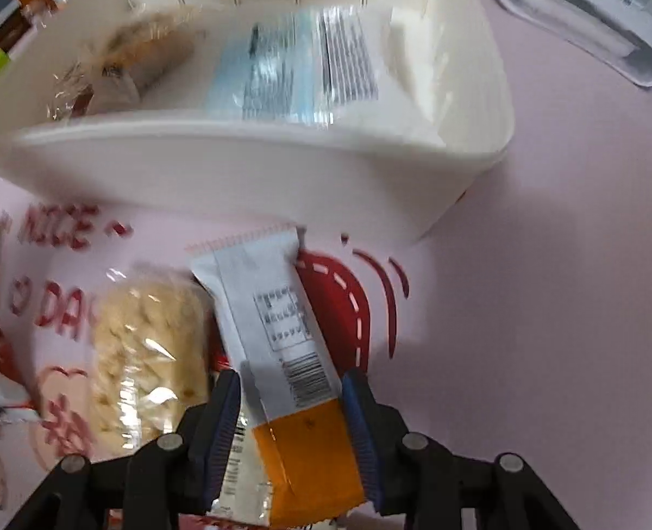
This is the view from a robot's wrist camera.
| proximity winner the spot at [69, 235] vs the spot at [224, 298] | spot at [224, 298] |
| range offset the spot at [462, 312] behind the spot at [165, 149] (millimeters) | 51 |
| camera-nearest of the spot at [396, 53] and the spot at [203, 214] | spot at [203, 214] |
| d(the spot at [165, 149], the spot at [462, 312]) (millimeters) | 149 |
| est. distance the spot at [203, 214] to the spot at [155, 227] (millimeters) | 31 |
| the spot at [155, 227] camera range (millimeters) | 174 |
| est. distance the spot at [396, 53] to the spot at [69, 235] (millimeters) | 270 |
